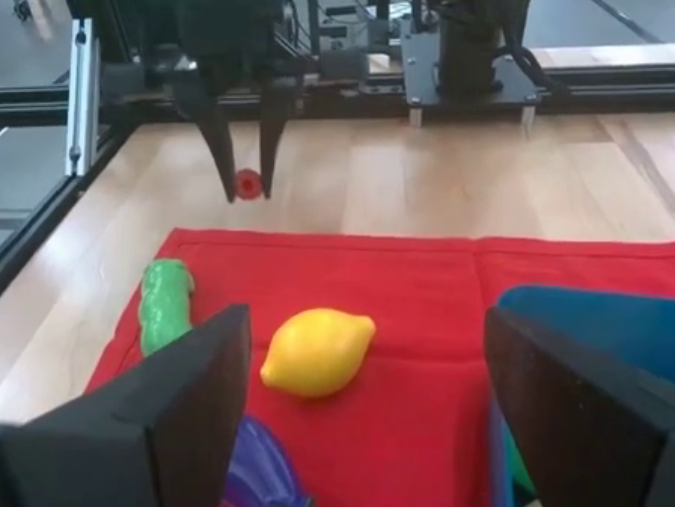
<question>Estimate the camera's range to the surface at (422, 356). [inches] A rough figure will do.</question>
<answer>11</answer>
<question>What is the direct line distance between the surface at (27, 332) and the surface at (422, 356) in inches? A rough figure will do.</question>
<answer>10</answer>
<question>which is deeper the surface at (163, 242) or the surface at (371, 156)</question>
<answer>surface at (371, 156)</answer>
